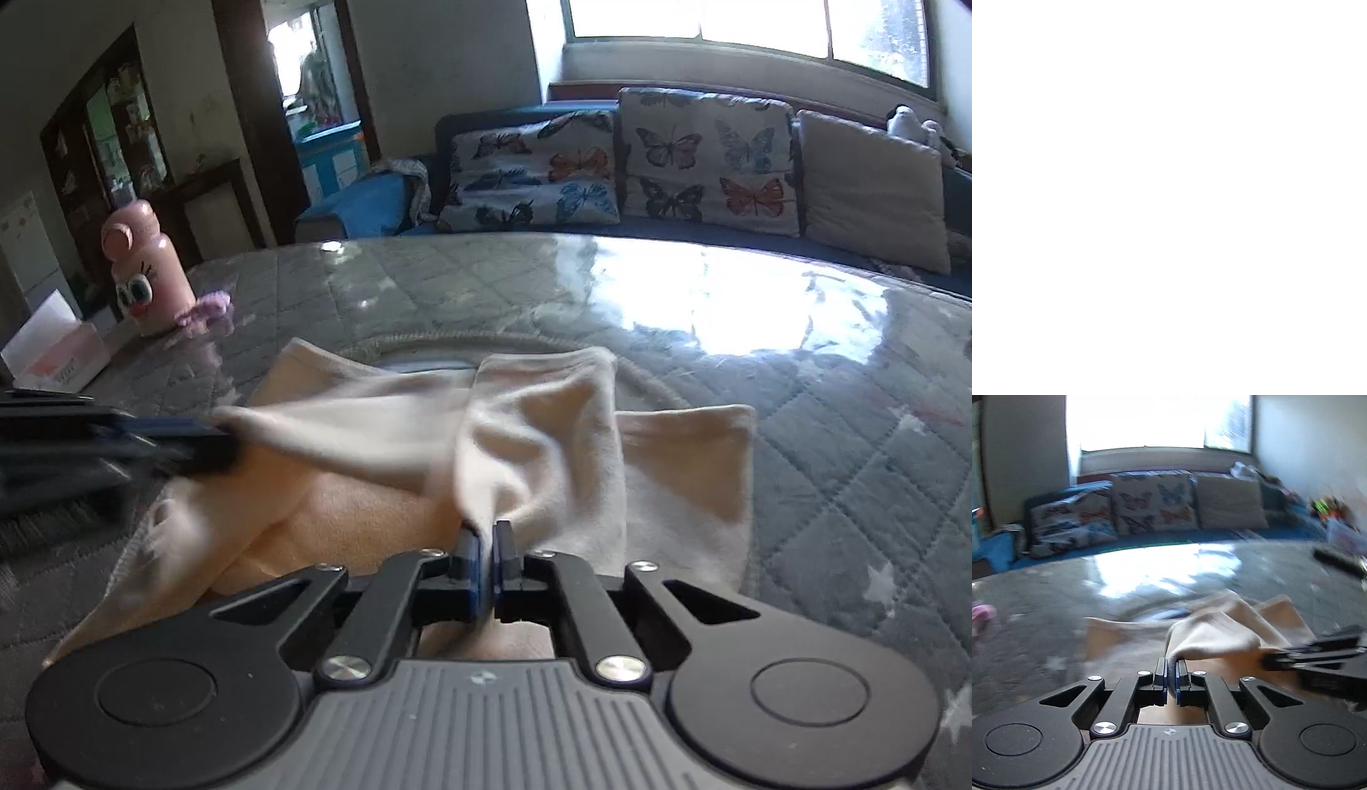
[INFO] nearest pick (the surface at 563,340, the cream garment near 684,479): the cream garment near 684,479
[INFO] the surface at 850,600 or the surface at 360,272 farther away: the surface at 360,272
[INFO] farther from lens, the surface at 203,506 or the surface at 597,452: the surface at 597,452
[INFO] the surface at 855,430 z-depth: 192 millimeters
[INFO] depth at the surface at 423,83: 1669 millimeters
